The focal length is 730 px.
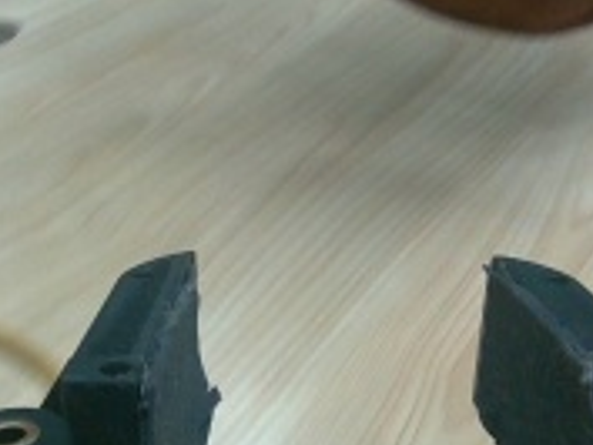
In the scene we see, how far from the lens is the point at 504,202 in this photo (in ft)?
1.099

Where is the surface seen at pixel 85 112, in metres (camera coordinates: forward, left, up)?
(0.403, 0.116, 0.060)

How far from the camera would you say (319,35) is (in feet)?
1.589

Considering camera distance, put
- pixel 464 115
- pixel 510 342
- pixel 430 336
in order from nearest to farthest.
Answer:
pixel 510 342, pixel 430 336, pixel 464 115

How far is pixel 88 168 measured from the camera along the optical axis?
0.359 metres

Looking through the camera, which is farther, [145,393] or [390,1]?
[390,1]

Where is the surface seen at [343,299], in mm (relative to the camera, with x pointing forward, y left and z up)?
(283, -18, -30)

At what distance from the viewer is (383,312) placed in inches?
10.86

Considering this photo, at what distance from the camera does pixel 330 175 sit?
35.3cm

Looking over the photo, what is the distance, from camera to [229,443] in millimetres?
228

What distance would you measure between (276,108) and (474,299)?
0.172m

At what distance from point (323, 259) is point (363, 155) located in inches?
3.31

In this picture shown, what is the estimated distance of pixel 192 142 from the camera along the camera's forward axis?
378 millimetres

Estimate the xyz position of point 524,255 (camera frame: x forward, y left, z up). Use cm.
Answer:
(30.4, -9.4, -1.4)

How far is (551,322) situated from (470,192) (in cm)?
26.3

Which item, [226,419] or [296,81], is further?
[296,81]

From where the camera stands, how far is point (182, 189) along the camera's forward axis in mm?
344

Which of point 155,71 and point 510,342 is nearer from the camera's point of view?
point 510,342

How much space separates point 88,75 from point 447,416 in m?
0.307

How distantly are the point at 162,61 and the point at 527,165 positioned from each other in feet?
0.743

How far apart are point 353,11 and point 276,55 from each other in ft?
0.277

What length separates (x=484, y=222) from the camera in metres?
0.323

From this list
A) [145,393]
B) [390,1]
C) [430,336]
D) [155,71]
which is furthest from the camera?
[390,1]
